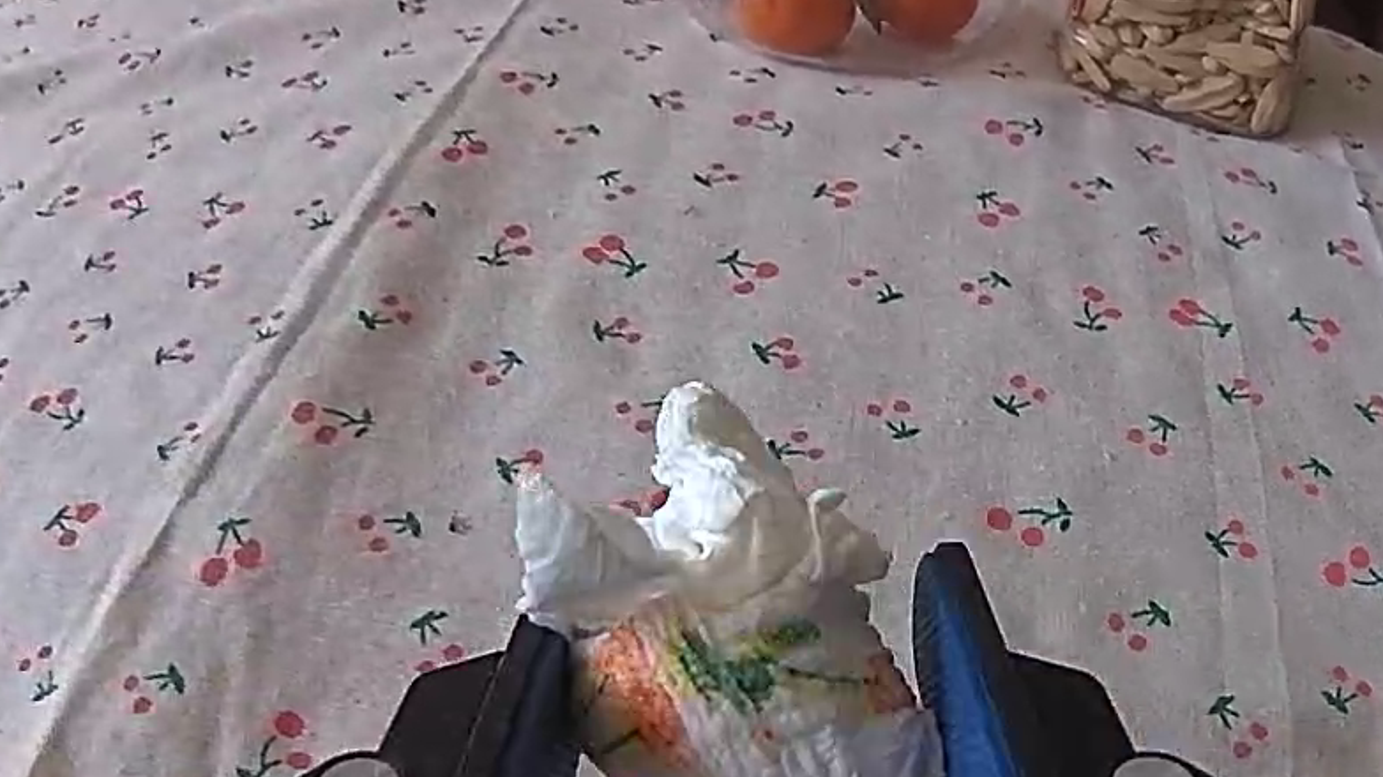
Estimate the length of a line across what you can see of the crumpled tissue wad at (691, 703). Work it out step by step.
True size ≈ 2.9 cm
Opposite edges: (588, 752), (872, 620)
Apparent size = √((872 - 588)² + (752 - 620)²) = 313 px
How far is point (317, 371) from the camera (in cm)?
24.5
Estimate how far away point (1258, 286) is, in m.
0.285
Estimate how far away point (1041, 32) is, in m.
0.386
